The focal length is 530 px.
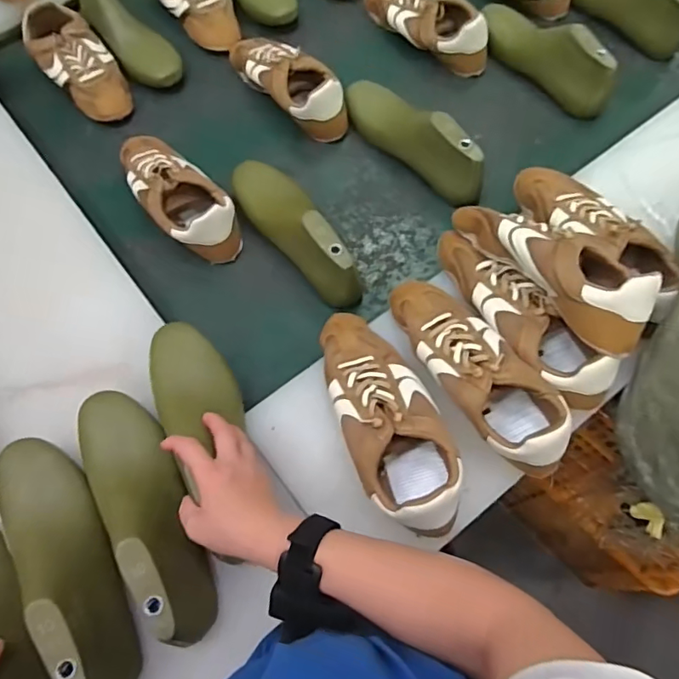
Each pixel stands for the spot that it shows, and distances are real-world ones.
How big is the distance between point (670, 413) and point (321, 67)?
669mm

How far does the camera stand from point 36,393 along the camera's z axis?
2.048 ft

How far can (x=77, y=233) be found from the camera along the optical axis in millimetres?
692

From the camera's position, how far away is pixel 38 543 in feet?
1.598

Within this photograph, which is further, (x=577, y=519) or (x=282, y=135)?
(x=577, y=519)

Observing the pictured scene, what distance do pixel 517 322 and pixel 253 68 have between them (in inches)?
22.83

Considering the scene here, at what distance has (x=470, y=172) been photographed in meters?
0.715

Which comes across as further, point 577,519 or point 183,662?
point 577,519

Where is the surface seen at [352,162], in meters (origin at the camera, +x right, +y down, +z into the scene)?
(0.020, -0.274, 0.825)

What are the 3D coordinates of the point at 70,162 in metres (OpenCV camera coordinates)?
(-0.406, -0.265, 0.788)

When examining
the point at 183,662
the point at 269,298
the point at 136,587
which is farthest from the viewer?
the point at 269,298

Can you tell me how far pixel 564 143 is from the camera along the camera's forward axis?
85.0cm

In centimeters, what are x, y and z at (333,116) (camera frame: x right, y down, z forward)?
(-1.0, -33.7, 80.8)

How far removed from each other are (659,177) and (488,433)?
0.472 meters

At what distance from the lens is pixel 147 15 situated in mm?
923

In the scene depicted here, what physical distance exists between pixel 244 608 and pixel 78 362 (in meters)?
0.357

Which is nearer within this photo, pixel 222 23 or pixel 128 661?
pixel 128 661

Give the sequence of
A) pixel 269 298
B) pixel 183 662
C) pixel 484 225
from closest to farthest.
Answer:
1. pixel 183 662
2. pixel 484 225
3. pixel 269 298

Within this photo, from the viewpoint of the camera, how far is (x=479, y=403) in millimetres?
524

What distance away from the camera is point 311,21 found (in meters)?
0.975

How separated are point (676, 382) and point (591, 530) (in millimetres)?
533

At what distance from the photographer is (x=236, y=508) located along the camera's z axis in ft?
1.415

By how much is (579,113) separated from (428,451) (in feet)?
1.997
